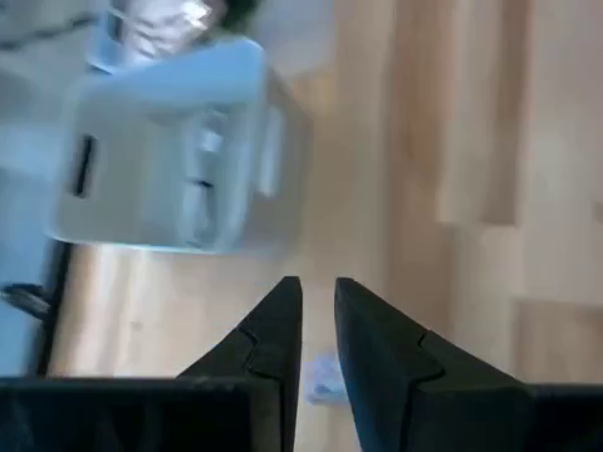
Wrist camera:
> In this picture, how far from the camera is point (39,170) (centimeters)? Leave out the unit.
205.8
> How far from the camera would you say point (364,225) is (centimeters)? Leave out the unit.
28.4
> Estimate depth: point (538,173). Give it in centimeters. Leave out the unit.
24.4
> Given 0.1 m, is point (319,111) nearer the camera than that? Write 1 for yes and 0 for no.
0
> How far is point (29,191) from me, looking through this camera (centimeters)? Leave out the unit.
205.2
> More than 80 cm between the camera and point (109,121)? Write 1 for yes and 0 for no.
0
